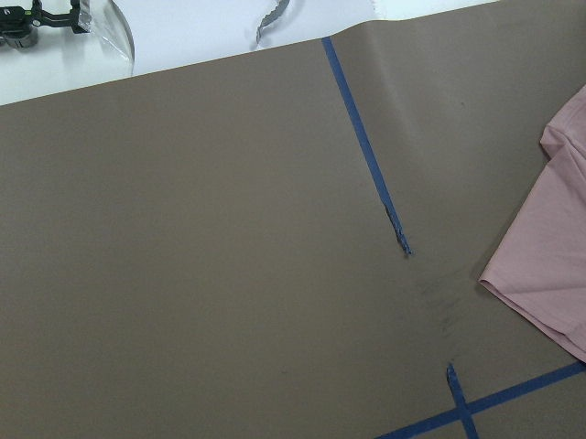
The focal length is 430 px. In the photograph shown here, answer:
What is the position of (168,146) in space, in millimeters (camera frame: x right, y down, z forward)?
(-124, -75, 423)

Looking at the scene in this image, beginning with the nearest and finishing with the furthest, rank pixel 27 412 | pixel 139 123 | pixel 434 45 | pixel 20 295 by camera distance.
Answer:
1. pixel 27 412
2. pixel 20 295
3. pixel 139 123
4. pixel 434 45

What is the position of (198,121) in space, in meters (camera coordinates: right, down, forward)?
(-0.097, -0.103, 0.433)

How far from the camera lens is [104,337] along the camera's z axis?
37.3cm

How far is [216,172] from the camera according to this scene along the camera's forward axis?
42.0cm

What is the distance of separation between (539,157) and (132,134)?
0.425 meters

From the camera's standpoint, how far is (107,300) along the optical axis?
1.249 feet

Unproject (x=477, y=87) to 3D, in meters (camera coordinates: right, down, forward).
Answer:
(0.203, -0.149, 0.470)

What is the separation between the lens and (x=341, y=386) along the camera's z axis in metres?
0.378

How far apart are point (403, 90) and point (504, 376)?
0.303 m

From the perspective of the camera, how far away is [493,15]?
498 mm

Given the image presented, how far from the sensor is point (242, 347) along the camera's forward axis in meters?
0.380

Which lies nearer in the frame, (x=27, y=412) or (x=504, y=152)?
(x=27, y=412)

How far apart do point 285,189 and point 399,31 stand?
231 mm

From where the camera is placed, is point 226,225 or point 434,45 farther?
point 434,45

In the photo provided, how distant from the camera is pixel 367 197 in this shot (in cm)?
42.6

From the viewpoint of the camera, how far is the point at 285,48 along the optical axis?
0.462m

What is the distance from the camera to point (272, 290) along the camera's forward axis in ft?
1.295

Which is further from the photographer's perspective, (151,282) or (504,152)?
(504,152)

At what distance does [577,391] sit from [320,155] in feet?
1.078

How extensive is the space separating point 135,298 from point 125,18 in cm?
39.0

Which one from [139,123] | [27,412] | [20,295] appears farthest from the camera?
[139,123]

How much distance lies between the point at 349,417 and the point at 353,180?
221 millimetres
